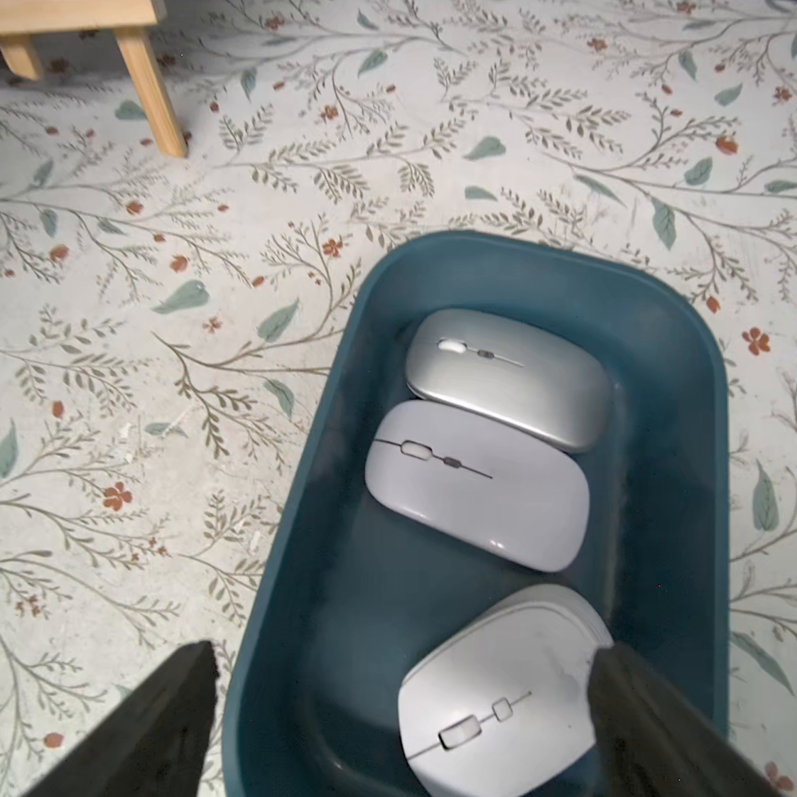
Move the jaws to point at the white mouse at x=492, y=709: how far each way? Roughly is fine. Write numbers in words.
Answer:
One inch to the right; four inches down
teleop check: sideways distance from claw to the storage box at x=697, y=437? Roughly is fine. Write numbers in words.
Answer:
Five inches to the right
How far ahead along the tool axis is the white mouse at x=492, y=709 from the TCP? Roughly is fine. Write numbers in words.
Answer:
Two inches
